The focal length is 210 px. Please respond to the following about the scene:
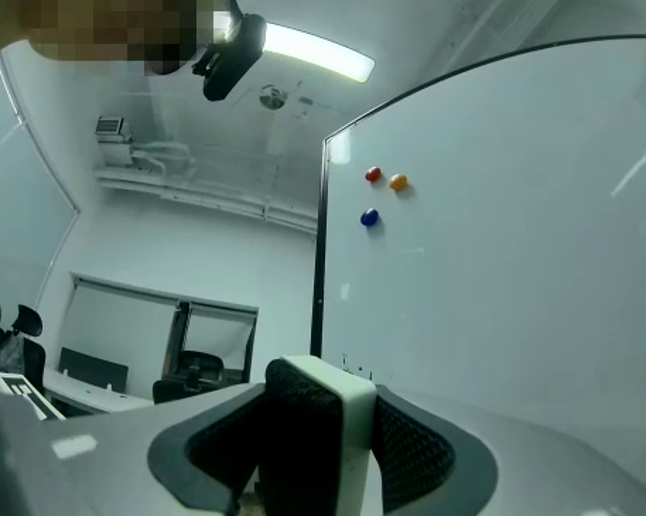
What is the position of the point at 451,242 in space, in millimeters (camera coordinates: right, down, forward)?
(152, -21, 232)

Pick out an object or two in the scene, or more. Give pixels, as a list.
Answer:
- eraser [317,454]

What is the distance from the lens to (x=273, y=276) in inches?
93.53

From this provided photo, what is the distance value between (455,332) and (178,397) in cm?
140.1

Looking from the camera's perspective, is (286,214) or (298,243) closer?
(286,214)

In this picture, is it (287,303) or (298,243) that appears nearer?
(287,303)

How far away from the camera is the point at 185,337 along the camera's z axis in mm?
1884

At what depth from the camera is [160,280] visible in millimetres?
1917

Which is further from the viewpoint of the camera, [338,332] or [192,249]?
[192,249]

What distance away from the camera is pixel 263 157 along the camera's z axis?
250.3 centimetres

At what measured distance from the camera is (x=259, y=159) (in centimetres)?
250.5

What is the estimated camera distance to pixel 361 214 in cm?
34.6

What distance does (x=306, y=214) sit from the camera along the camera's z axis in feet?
7.967

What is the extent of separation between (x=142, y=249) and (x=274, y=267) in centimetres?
153.3

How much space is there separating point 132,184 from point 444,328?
3.134m

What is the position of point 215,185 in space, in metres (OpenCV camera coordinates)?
(-1.204, -0.837, 2.248)

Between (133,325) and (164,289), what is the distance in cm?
49.9

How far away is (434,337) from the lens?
0.198 m
